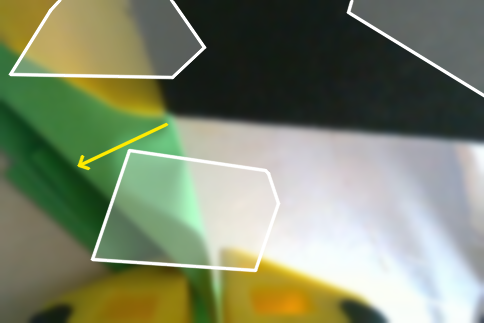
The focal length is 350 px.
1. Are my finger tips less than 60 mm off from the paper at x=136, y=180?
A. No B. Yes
B
